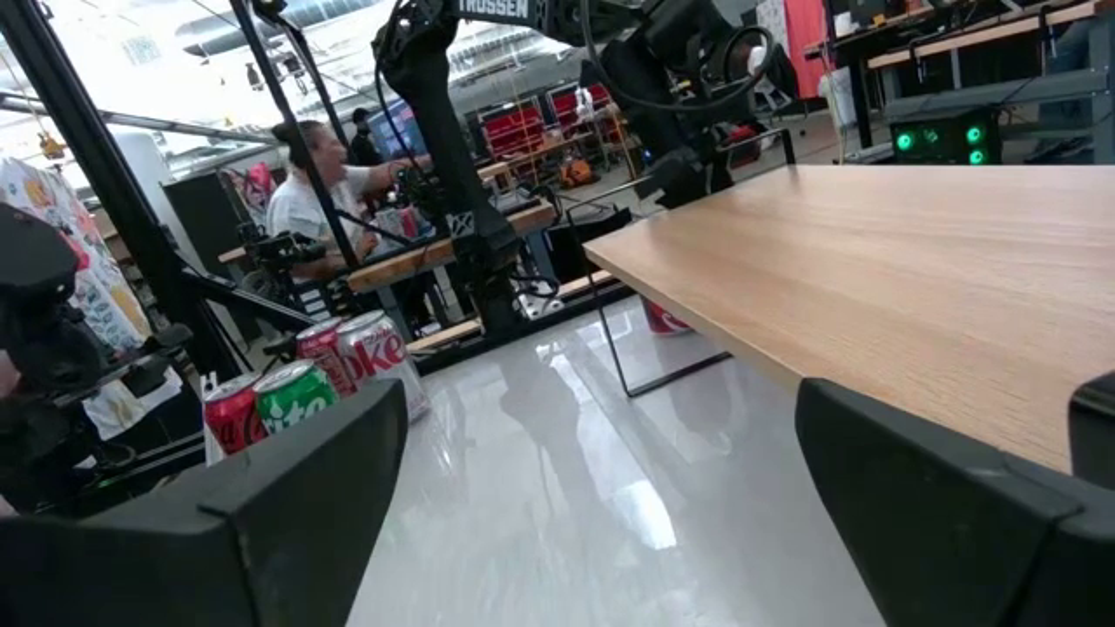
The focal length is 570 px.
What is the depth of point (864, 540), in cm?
9.2
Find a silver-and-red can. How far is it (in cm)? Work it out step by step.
Position in the image: (370, 342)
Edges: (356, 381), (410, 357)
Span in the image = sqrt((410 - 356)^2 + (381 - 357)^2) = 59 px
Real span ≈ 6.2 cm
Depth = focal length * real span / span in the image = 570 * 6.2 / 59 = 59.9 cm
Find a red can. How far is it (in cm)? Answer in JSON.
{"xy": [234, 420], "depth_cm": 51.5}
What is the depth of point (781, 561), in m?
0.30
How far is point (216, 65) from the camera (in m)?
4.26
